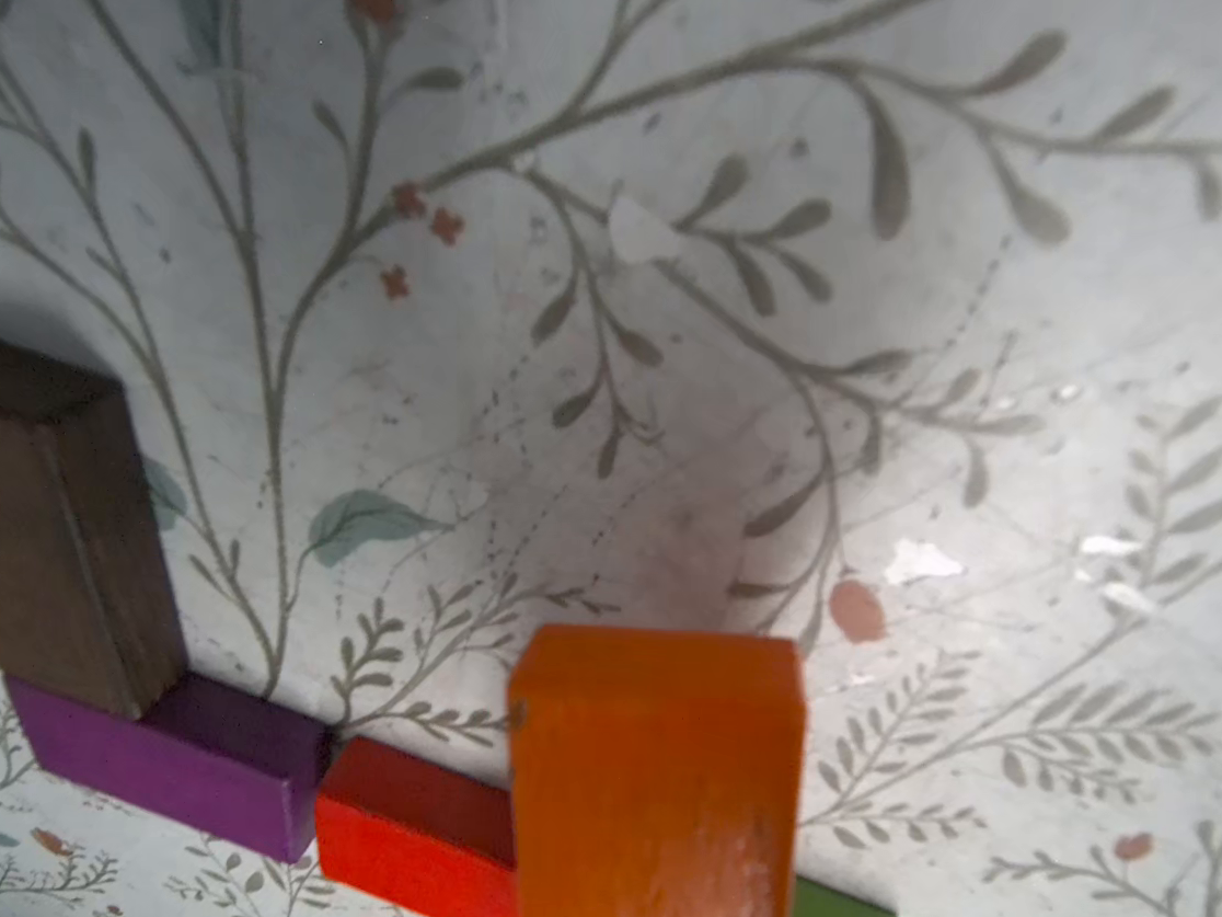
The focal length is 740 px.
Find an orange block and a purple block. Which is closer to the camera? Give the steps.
Orange block: at (654, 722), depth ≈ 6.9 cm
Purple block: at (223, 758), depth ≈ 14.4 cm
Comparison: 6.9 < 14.4
Answer: orange block
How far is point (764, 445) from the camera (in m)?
0.10
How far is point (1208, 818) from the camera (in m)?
0.11
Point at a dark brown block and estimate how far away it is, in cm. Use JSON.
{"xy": [12, 430], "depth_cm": 10.6}
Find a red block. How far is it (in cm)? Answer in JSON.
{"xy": [413, 832], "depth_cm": 14.3}
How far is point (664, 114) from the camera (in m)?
0.08
